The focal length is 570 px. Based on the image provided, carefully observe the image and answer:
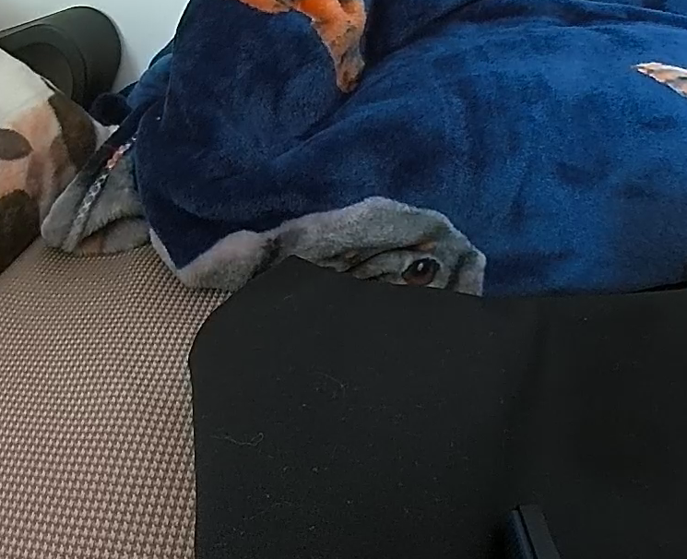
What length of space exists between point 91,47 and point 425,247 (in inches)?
11.27

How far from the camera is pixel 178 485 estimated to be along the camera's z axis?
0.164 meters

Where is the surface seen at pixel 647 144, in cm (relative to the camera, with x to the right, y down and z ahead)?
(12.4, -6.1, 21.1)

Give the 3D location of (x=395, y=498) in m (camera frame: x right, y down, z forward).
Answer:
(0.011, 0.047, 0.117)

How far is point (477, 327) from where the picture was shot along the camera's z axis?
0.179 metres

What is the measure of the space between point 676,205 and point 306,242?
0.516ft

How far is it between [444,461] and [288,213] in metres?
0.130

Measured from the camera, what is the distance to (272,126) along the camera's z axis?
0.232 meters

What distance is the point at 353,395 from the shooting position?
0.144m

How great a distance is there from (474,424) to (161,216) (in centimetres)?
16.7

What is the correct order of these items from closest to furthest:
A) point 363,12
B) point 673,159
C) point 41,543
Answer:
point 41,543
point 673,159
point 363,12

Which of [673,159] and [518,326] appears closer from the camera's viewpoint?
[518,326]

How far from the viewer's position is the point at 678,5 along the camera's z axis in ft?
0.951

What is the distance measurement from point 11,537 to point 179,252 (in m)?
0.136

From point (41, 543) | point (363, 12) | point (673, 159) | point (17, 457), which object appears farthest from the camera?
point (363, 12)

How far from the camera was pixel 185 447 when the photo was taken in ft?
0.581

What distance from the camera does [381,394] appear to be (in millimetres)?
145

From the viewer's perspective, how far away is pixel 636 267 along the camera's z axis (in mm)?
225

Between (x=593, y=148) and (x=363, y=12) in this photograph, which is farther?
(x=363, y=12)

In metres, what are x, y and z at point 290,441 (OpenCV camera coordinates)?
(-0.013, 0.037, 0.130)

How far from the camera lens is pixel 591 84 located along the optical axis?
218 millimetres

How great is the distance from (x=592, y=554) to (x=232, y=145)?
19.9cm
